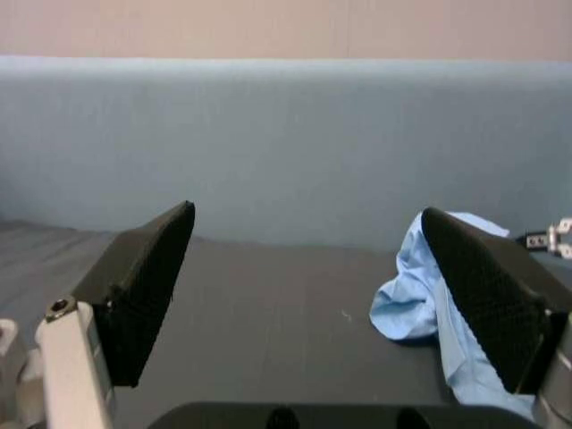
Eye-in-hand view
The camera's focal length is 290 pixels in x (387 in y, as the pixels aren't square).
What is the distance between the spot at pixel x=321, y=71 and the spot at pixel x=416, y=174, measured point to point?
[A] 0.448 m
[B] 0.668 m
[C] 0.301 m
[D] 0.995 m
[C]
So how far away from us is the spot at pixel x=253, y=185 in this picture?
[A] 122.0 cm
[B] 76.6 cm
[B]
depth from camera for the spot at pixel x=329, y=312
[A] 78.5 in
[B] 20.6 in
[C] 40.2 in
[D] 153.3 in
[B]
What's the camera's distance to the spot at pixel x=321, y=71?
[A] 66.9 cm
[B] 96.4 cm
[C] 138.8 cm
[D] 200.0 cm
[A]
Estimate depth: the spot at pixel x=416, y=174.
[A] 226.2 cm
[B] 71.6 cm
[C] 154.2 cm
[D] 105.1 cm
[B]
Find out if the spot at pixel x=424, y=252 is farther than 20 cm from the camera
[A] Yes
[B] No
[A]
